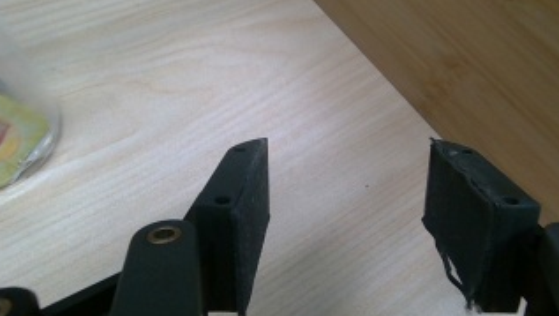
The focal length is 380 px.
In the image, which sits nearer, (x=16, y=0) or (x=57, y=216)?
(x=57, y=216)

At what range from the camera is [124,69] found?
16.5 cm

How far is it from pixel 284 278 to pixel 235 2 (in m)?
0.13

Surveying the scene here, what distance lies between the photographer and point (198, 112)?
0.512 ft

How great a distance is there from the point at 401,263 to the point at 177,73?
117 millimetres

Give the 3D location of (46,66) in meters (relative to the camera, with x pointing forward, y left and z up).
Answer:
(0.165, 0.094, 0.038)

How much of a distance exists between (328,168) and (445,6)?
0.07 meters

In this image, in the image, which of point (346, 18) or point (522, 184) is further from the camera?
point (346, 18)

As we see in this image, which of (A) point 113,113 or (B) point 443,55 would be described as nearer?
(B) point 443,55

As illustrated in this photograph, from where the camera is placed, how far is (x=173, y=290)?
0.06 m

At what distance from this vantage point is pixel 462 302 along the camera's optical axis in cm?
12.3

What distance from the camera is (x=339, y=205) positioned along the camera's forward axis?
5.47 inches

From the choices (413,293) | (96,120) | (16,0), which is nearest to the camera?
(413,293)

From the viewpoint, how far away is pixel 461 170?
82 mm

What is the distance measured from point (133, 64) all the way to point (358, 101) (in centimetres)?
9.6

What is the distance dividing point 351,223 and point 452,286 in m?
0.04

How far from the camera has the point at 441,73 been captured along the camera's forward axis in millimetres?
137

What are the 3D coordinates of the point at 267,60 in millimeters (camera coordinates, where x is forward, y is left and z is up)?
(170, 5, 43)

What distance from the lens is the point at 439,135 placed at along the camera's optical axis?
0.502 ft

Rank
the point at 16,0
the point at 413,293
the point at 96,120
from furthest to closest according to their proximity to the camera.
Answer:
the point at 16,0, the point at 96,120, the point at 413,293

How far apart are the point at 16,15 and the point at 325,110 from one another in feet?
0.47

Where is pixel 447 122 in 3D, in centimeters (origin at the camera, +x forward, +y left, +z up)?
(14.6, -6.7, 1.4)

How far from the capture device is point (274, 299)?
0.405 feet
